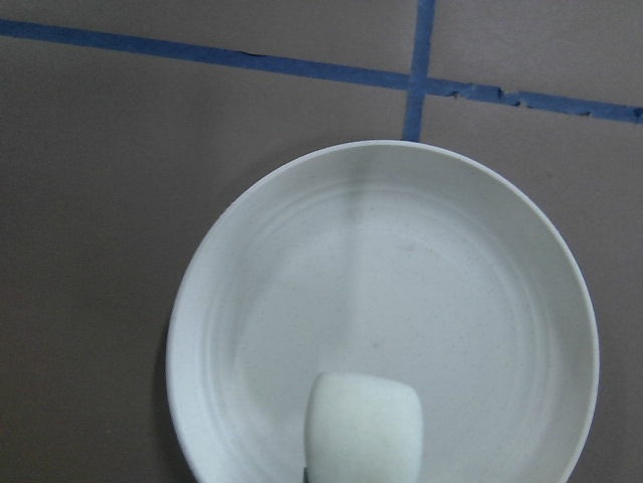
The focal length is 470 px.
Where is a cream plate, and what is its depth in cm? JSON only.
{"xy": [385, 259], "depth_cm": 25.2}
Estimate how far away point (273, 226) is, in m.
0.245
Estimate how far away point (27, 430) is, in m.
0.238
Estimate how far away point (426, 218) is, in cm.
25.4
